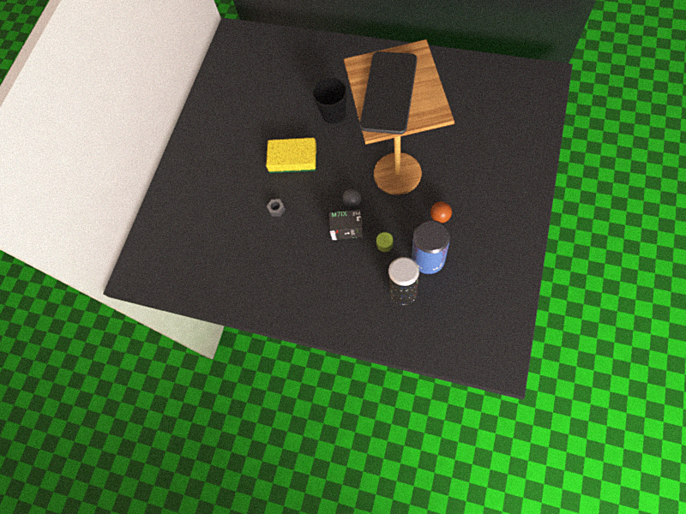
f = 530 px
Query: In this picture, how far from the camera is the cup at 328,96 (m)? A rough figure will do. Format: JSON
Result: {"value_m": 1.20}
Query: In this picture, how far from the camera is the nut at 273,205 (m)? A rough figure will do. Format: JSON
Result: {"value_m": 1.14}
Query: In this picture, how far from the camera is the spot at 553,165 (m)? A rough figure will do. Format: JSON
Result: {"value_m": 1.11}
Query: In this picture, how far from the camera is the cylinder at 384,242 (m)? A rough figure will do. Format: JSON
Result: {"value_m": 1.06}
Query: In this picture, how far from the camera is the sponge at 291,155 (m)? A rough figure will do. Format: JSON
Result: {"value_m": 1.15}
Query: In this picture, how far from the camera is the spot at 365,43 (m)? A rough figure will do. Format: JSON
Result: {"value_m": 1.28}
Query: So how far is the sponge at 291,155 from the nut at 273,205 (m)? A rough figure will do. Format: JSON
Result: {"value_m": 0.12}
Query: So how far is the cup at 328,96 from the cylinder at 384,242 (m)? A rough figure will do. Format: JSON
Result: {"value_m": 0.38}
